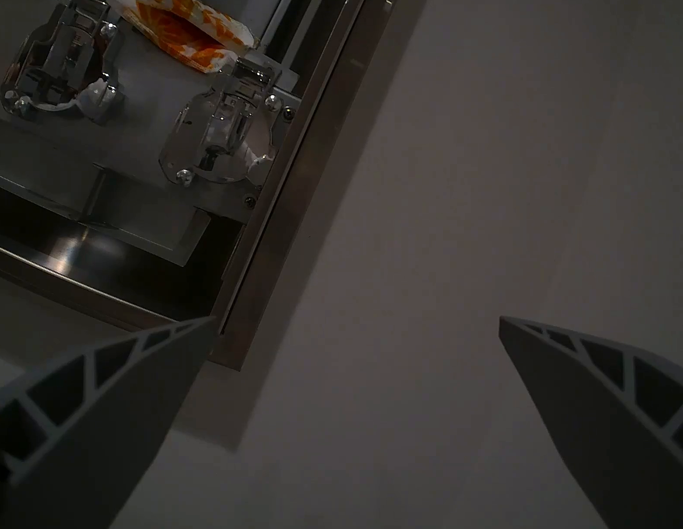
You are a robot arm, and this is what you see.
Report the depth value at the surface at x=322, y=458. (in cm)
~39.1 cm.
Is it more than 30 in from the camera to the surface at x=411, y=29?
Nope.
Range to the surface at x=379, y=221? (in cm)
~36.5 cm.
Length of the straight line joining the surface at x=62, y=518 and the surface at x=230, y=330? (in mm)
~289 mm.
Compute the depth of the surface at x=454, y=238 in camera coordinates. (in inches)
~14.9 in.
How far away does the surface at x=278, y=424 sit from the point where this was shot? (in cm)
~37.9 cm.
